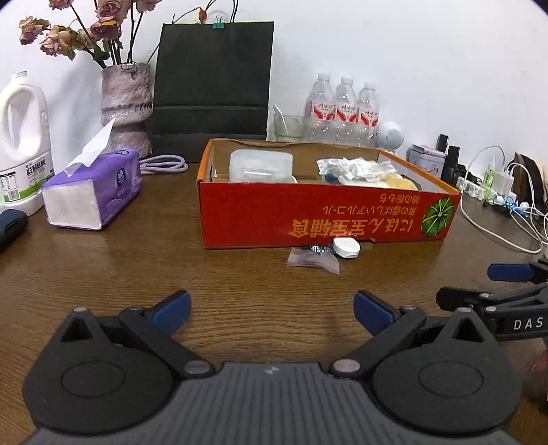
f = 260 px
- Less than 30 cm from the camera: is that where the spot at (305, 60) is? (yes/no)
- No
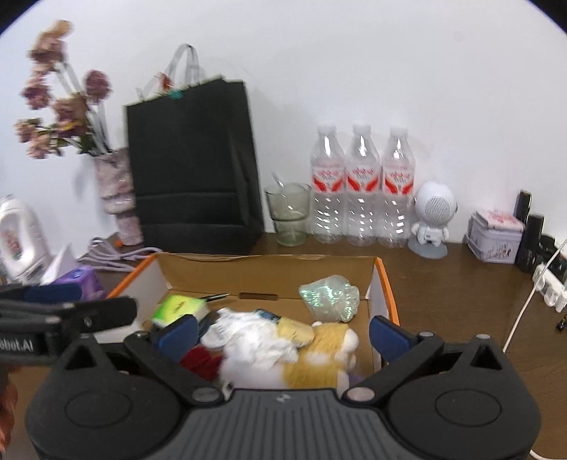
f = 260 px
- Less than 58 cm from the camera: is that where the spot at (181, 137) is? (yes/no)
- Yes
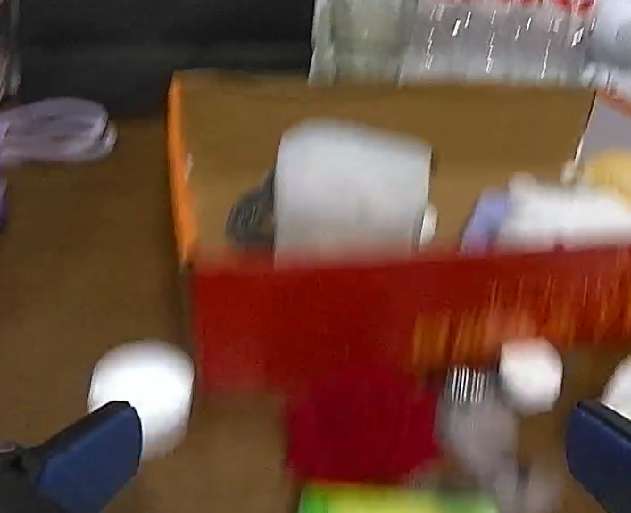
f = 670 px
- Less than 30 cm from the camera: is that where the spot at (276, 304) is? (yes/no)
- Yes
